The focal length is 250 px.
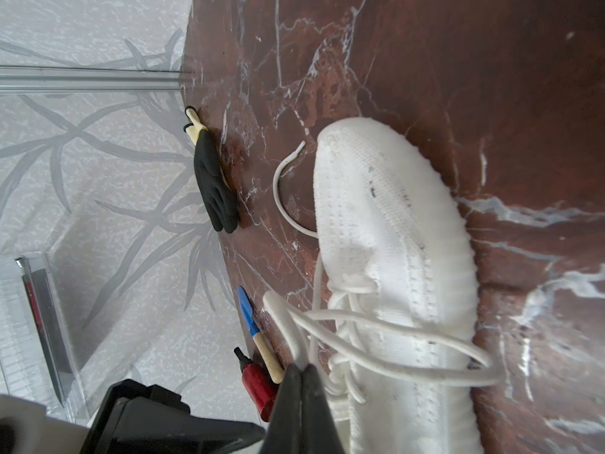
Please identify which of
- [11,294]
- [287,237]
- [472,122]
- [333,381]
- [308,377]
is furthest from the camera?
[11,294]

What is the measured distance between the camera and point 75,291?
20.78 inches

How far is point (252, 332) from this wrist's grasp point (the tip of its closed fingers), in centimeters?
42.1

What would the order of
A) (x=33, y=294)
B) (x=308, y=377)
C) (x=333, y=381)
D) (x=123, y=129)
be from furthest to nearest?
(x=123, y=129) → (x=33, y=294) → (x=333, y=381) → (x=308, y=377)

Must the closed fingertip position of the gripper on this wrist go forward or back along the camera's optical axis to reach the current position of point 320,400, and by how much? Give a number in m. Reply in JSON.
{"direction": "back", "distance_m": 0.021}

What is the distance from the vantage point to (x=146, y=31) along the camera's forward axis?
18.72 inches

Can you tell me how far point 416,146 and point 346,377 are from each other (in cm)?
12.8

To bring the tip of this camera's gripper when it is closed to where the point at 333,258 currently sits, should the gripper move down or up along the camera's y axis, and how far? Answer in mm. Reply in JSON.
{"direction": "up", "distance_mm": 31}

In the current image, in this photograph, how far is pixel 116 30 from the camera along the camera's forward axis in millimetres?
459

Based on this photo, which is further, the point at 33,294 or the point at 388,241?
the point at 33,294

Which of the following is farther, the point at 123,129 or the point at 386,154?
the point at 123,129

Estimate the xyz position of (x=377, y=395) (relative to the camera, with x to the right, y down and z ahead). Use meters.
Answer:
(0.042, 0.087, 0.142)

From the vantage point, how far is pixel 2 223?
0.478m

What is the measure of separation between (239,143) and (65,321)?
1.705ft

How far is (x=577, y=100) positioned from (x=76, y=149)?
737mm

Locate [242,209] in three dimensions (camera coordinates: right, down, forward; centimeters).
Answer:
(-10.0, -2.8, 42.2)

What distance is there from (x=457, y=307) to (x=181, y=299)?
2.101 ft

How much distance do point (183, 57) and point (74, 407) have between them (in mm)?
699

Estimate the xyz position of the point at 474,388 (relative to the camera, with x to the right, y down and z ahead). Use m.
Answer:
(0.101, 0.088, 0.151)

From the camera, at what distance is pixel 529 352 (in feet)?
0.404

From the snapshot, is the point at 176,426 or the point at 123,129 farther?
the point at 123,129

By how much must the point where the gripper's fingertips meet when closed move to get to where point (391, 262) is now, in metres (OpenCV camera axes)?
(0.050, -0.033, 0.043)

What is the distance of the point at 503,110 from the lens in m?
0.110

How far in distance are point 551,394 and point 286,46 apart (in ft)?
0.900

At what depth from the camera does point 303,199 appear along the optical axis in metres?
0.259

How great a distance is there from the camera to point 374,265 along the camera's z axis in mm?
144

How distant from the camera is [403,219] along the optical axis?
13.1cm
